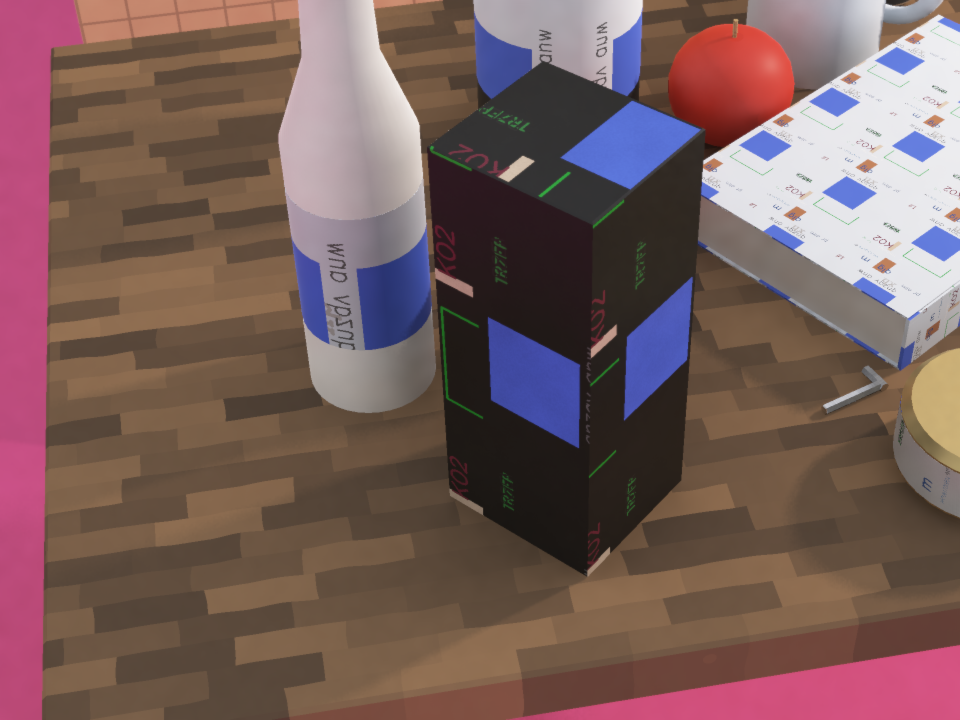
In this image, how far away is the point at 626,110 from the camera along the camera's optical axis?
649 mm

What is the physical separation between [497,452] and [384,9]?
1.402 ft

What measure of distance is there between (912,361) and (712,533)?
0.147 m

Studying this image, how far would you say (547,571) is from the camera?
736 mm

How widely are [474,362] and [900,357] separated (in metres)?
0.230

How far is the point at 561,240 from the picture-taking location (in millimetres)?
617

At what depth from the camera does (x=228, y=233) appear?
2.981ft

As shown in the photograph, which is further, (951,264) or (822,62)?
(822,62)

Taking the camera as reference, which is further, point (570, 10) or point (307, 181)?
point (570, 10)

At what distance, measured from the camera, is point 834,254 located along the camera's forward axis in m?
0.830

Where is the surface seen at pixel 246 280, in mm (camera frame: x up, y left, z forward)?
(40, 118, 881)

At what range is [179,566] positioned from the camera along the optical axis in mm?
745

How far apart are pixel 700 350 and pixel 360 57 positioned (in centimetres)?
23.7

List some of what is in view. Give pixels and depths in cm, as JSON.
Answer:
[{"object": "hex key", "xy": [858, 393], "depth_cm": 80.1}]

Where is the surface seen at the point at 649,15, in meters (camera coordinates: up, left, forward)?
(0.208, -0.102, 1.047)

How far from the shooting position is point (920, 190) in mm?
863

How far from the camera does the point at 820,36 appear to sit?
96.1cm
